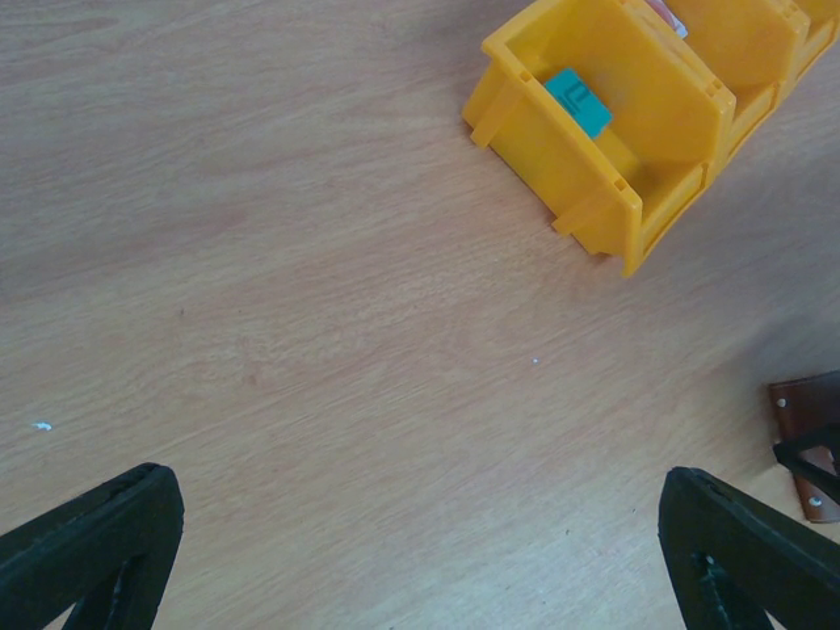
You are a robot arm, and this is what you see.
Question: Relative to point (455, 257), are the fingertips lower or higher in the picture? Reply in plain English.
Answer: The fingertips are lower in the picture.

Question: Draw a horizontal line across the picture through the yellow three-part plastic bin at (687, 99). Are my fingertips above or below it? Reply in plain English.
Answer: In the picture, the fingertips are below the yellow three-part plastic bin at (687, 99).

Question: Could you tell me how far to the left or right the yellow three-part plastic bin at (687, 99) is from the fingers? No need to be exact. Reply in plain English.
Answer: The left/right gap between the gripper fingers and the yellow three-part plastic bin measures 184 millimeters to the right.

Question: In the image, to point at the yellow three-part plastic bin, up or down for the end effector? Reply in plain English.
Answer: To face the yellow three-part plastic bin head-on, the arm should shift in its camera frame up.

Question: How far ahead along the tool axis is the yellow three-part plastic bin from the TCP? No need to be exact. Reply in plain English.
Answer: Ignoring sideways offset, the yellow three-part plastic bin is ahead of the fingertips along the tool axis by 318 millimeters.

